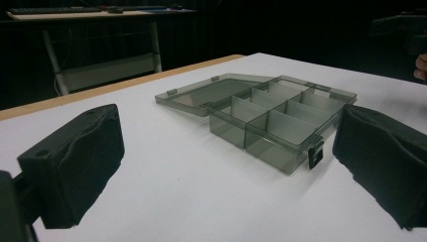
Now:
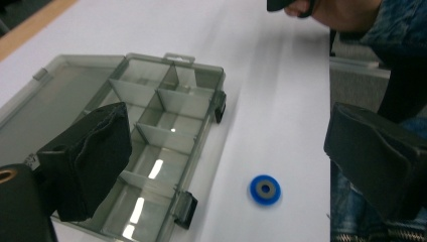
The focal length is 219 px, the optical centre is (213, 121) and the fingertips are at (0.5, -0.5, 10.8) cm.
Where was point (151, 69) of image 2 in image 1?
[295, 86]
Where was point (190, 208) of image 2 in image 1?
[318, 154]
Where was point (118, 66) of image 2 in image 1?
[265, 82]
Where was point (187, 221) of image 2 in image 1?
[313, 163]
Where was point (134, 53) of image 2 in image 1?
[286, 76]
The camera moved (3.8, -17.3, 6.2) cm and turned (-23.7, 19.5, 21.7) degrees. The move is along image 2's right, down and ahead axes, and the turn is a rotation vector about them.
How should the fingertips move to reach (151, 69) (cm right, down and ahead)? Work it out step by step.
Same point in image 1: (295, 86)
Lens distortion: small
Corrected for the turn = (295, 86) rotated by (23.7, -19.5, -21.7) degrees = (186, -32)
Shift in y = -32 - 69 = -101 px
Pixels from centre = -32 - 121 = -153 px
Depth = (focal length * move down - pixels from centre * move ahead) / shift = (219 * (-17.3) - (-153) * 6.2) / (-101) = (-3788.7 - (-948.6)) / (-101) = -2840.1 / (-101) = 28.1 cm
Right of the camera = (x - centre x) * depth / focal length = (151 - 213) * 28.1 / 219 = -8.0 cm
Down from the camera = (y - centre y) * depth / focal length = (69 - 121) * 28.1 / 219 = -6.7 cm
From the fingertips = (right, down, depth) - fingertips = (-8.0, -6.7, 28.1) - (0.5, -0.5, 10.8) = (-8.5, -6.2, 17.3) cm
Between the fingers? no
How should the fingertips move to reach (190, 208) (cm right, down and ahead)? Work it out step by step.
Same point in image 1: (318, 154)
Lens distortion: small
Corrected for the turn = (318, 154) rotated by (23.7, -19.5, -21.7) degrees = (228, 38)
Shift in y = 38 - 208 = -170 px
Pixels from centre = 38 - 121 = -83 px
Depth = (focal length * move down - pixels from centre * move ahead) / shift = (219 * (-17.3) - (-83) * 6.2) / (-170) = (-3788.7 - (-514.6)) / (-170) = -3274.1 / (-170) = 19.3 cm
Right of the camera = (x - centre x) * depth / focal length = (190 - 213) * 19.3 / 219 = -2.0 cm
Down from the camera = (y - centre y) * depth / focal length = (208 - 121) * 19.3 / 219 = 7.7 cm
From the fingertips = (right, down, depth) - fingertips = (-2.0, 7.7, 19.3) - (0.5, -0.5, 10.8) = (-2.5, 8.2, 8.5) cm
Between the fingers? no
